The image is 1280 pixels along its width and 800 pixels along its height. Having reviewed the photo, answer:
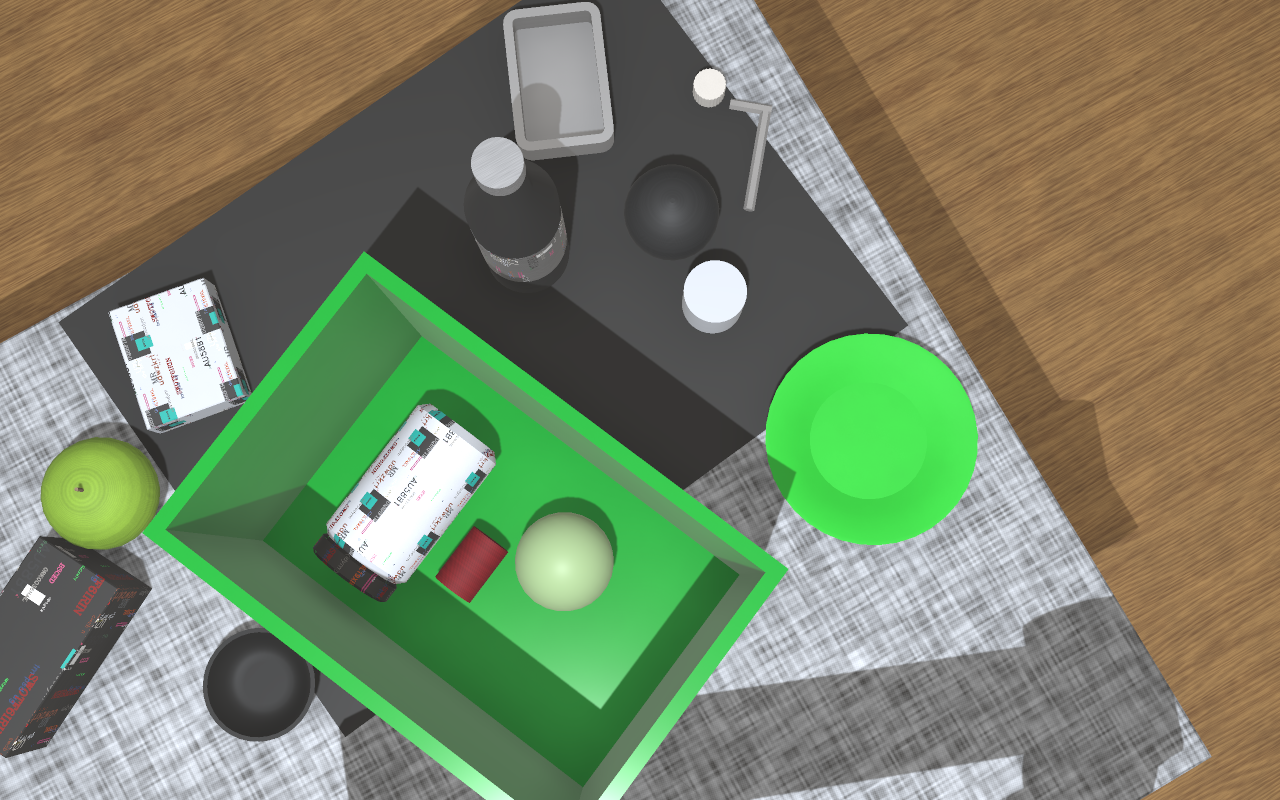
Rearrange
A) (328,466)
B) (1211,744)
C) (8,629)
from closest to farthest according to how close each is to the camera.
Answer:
(8,629)
(328,466)
(1211,744)

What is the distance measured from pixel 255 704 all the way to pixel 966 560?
19.88 inches

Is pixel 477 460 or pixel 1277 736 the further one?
pixel 1277 736

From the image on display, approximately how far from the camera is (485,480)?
1.055 meters

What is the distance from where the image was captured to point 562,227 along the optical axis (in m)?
0.986

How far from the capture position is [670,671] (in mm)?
1015

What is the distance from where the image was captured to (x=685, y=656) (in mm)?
976

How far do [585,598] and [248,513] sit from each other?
0.226 meters

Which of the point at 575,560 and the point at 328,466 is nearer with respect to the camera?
the point at 575,560

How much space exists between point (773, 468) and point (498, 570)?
8.06 inches

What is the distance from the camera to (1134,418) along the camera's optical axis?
191.3 cm

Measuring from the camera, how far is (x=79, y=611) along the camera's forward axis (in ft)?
3.216

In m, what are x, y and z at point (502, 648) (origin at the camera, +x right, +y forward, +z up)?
(-0.096, 1.041, -0.173)

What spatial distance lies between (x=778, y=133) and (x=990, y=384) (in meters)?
0.915

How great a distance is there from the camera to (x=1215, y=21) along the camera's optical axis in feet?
6.486

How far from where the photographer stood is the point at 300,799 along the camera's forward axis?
3.387 feet

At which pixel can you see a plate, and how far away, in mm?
[871, 439], 1057 mm

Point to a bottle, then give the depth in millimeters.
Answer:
(515, 217), 905 millimeters

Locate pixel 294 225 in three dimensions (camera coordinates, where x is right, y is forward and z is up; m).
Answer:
(-0.249, 1.080, 0.126)
